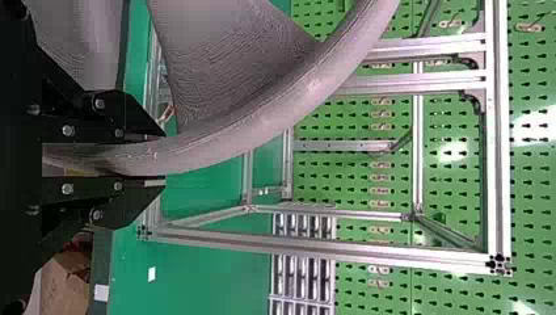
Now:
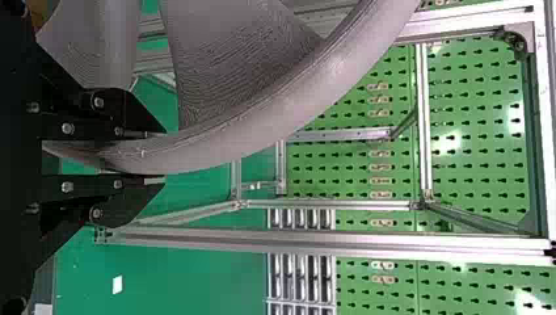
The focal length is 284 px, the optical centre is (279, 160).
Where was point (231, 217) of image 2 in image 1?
[242, 220]
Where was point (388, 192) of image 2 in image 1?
[387, 201]
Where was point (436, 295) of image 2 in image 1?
[427, 300]
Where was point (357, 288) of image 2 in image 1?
[354, 289]
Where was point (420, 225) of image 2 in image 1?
[415, 233]
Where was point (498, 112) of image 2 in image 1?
hidden
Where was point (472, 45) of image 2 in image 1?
hidden
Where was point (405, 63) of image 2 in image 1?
hidden
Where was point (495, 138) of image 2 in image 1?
hidden
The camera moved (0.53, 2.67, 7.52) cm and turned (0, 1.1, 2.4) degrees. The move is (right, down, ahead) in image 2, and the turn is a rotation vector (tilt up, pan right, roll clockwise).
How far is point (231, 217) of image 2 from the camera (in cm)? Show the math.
Same point in image 1: (242, 220)
Lens distortion: small
Corrected for the turn = (242, 220) rotated by (0, -1.1, -2.4) degrees = (239, 222)
Parallax in x = 239 - 231 = 8 px, too small to triangulate
Estimated depth ~ 69.8 cm
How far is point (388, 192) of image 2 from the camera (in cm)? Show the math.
Same point in image 1: (387, 201)
Lens distortion: small
Corrected for the turn = (387, 201) rotated by (0, -1.1, -2.4) degrees = (382, 196)
Parallax in x = 382 - 388 = -6 px, too small to triangulate
Estimated depth ~ 103.0 cm
